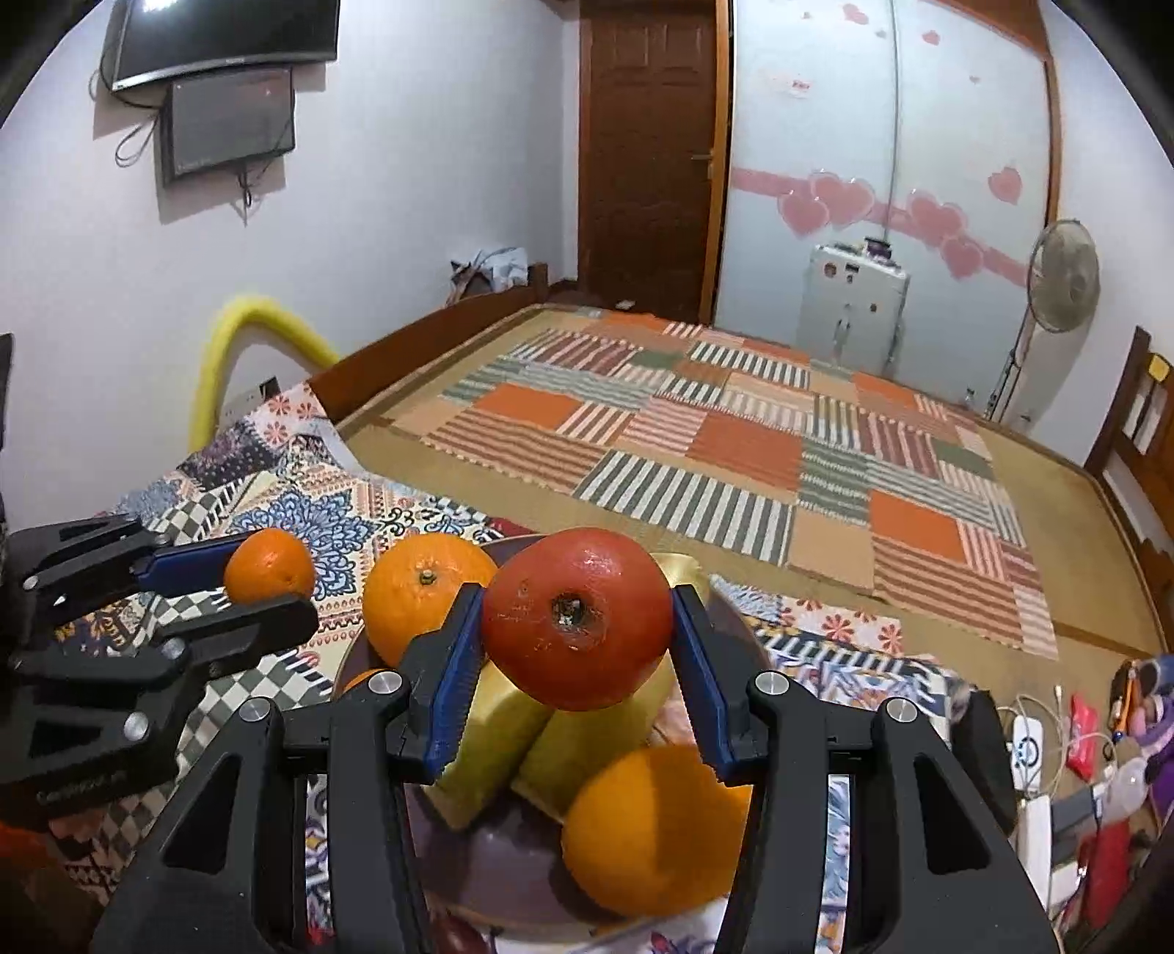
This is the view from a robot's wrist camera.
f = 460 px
Edge to edge, how wide is the red tomato?
Options: 2 cm | 7 cm | 3 cm | 4 cm
=> 4 cm
For this image, determine the depth of the plate.
Options: 12 cm | 52 cm | 25 cm | 6 cm
=> 12 cm
what is distance between the plate seen at (x=499, y=872) and the large orange seen at (x=413, y=584)
Options: 25 cm | 12 cm | 117 cm | 55 cm
=> 12 cm
